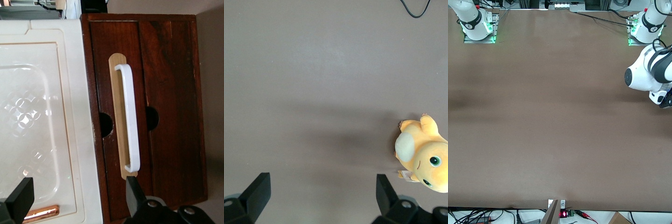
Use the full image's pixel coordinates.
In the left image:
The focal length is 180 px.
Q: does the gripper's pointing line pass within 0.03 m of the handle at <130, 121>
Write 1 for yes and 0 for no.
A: 0
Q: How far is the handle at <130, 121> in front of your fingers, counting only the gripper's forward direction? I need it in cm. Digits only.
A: 10.4
